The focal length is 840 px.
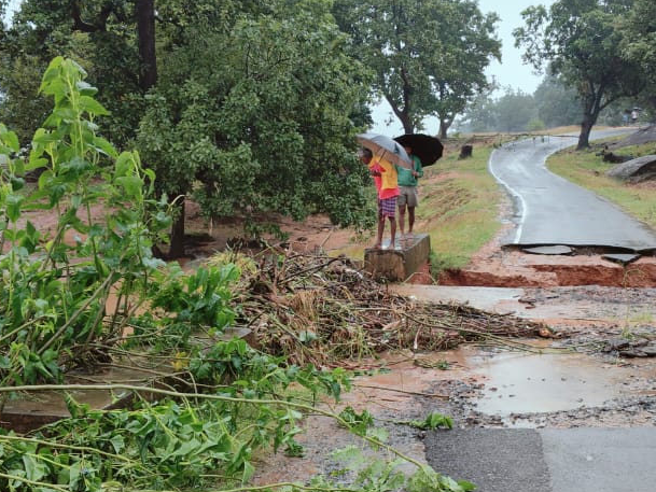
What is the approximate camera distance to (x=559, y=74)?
182 ft

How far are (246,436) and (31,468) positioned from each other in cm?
159

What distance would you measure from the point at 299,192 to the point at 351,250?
320cm

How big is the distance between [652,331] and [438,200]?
2226cm

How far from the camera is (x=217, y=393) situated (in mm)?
5478

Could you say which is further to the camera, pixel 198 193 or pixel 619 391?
pixel 198 193

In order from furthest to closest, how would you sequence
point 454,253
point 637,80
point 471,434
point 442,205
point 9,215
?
1. point 637,80
2. point 442,205
3. point 454,253
4. point 471,434
5. point 9,215

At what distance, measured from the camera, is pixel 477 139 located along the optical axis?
201ft

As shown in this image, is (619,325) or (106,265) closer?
(106,265)

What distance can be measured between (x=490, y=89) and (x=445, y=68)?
11505 mm

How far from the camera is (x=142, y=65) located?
2185 centimetres

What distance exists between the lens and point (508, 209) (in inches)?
939

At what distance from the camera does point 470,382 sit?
7178 mm

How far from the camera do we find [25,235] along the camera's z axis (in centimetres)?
494

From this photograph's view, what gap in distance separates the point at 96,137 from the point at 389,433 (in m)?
2.75

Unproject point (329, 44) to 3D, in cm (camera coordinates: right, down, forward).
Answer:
(6, -495, 2081)

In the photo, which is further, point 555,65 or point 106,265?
point 555,65

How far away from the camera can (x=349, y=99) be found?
20.9 metres

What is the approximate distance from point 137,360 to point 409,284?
22.7 feet

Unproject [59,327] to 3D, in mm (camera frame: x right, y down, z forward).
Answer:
(-1616, 500, 5231)

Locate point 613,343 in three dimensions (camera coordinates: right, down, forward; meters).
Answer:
(2.91, 1.00, 8.30)

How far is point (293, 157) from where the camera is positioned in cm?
1973

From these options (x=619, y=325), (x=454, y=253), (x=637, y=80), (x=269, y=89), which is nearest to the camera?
(x=619, y=325)
